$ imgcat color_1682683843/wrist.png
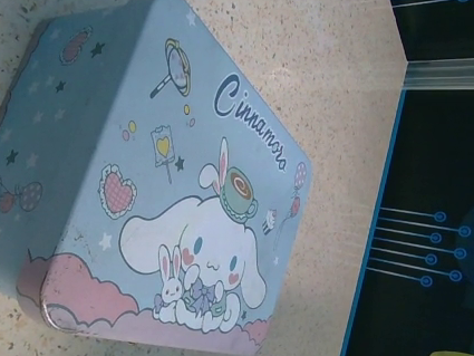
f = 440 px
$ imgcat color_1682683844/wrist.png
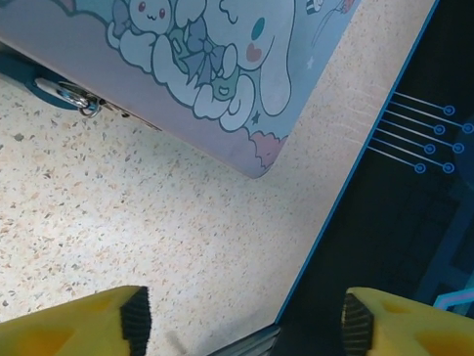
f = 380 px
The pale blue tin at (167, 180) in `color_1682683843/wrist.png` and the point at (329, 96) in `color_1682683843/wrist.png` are 37.6 centimeters apart.
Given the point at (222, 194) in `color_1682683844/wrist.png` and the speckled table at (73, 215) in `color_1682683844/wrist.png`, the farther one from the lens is the point at (222, 194) in `color_1682683844/wrist.png`.
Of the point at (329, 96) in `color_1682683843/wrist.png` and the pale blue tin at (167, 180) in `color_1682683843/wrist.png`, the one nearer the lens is the pale blue tin at (167, 180) in `color_1682683843/wrist.png`.
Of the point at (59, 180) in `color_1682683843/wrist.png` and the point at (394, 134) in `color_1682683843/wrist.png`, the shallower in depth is the point at (59, 180) in `color_1682683843/wrist.png`.
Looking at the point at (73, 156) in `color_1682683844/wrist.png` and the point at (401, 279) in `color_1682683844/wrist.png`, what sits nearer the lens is the point at (73, 156) in `color_1682683844/wrist.png`.
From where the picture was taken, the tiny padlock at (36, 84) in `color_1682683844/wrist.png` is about 12.4 centimeters away.
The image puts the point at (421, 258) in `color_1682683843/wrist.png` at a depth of 74.1 centimeters.
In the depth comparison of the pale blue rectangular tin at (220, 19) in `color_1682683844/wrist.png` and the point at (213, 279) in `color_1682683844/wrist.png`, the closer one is the pale blue rectangular tin at (220, 19) in `color_1682683844/wrist.png`.
